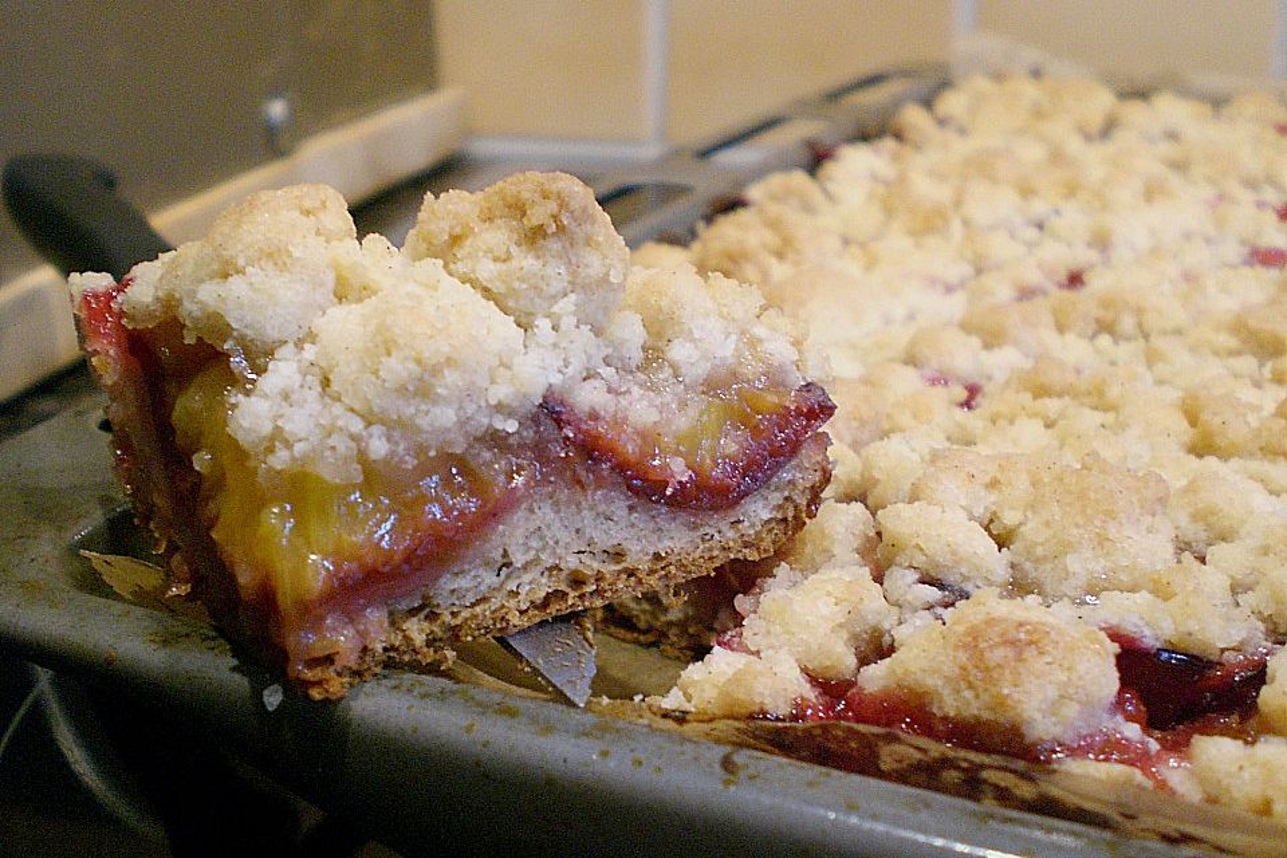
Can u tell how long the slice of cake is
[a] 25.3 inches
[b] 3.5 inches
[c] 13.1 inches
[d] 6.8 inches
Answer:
[b]
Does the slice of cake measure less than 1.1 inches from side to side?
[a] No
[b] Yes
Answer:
[a]
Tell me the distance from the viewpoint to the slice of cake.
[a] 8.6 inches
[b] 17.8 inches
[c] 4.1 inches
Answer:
[a]
